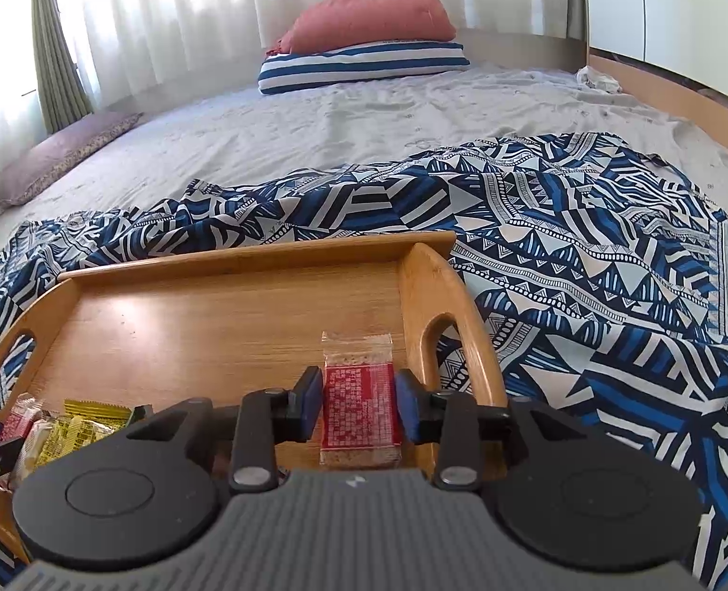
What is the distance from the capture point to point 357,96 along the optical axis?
0.71 metres

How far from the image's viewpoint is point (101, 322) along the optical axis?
0.770ft

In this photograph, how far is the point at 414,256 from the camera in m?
0.24

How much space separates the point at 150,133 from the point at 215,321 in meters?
1.02

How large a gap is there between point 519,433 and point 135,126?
158.8 cm

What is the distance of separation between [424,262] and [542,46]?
1.52 m

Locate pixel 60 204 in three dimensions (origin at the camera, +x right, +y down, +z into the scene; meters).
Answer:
(-0.683, -0.202, 0.559)

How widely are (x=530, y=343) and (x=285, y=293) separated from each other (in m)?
0.16

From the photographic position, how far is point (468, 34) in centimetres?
108.4

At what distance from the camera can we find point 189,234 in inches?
11.29

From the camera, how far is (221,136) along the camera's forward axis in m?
0.63

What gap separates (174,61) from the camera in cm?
110.2

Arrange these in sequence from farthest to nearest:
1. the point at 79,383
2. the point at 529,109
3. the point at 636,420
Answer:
the point at 529,109 → the point at 79,383 → the point at 636,420

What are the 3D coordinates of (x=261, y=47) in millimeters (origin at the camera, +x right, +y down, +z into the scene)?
(-408, -994, 1121)

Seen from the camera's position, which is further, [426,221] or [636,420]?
[426,221]

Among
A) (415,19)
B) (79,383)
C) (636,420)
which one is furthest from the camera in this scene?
(415,19)

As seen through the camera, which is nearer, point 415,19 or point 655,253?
point 655,253

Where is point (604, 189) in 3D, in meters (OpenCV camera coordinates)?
(0.270, -0.117, 0.317)

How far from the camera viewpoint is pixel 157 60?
42.47 inches

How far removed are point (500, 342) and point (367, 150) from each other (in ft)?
1.13

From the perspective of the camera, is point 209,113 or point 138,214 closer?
point 138,214

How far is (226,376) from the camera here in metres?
0.19

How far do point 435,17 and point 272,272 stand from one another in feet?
3.47
